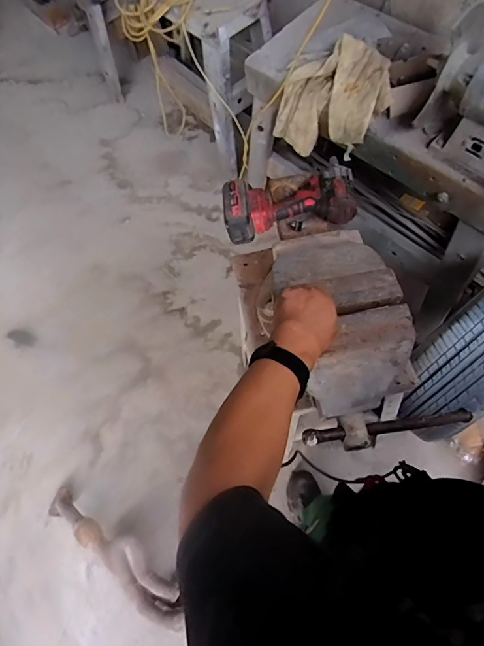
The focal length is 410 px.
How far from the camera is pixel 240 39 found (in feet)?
5.484

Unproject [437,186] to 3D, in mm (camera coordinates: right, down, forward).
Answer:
(527, -367, 1079)

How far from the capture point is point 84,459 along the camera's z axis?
1542 millimetres

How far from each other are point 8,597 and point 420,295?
1657mm

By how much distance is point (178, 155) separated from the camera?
2141 millimetres

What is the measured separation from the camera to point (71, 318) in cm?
178.3

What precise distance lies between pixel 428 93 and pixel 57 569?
1794 mm

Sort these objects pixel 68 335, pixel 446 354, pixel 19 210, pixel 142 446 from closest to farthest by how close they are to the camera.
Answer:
pixel 446 354
pixel 142 446
pixel 68 335
pixel 19 210

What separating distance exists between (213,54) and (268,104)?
26.7 centimetres

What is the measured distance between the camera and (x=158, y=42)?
85.22 inches

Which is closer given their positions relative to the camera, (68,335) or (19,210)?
(68,335)

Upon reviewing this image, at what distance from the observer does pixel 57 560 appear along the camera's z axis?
1.403 metres

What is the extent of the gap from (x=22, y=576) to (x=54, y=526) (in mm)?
164

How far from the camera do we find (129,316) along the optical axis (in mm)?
1697

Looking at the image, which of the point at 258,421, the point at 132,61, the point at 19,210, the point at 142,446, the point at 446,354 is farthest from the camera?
the point at 132,61

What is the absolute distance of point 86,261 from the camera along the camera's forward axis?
1.958m

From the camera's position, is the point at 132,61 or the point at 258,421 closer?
the point at 258,421

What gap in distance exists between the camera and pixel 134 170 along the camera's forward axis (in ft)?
7.080

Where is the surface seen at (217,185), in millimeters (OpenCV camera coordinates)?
(-116, -651, 1931)

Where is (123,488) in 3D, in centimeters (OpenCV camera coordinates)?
(-42.3, 58.9, 151.5)

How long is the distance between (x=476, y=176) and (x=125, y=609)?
5.352 feet

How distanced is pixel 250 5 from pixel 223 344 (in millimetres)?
1193

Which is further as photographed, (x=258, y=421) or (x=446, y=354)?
(x=446, y=354)
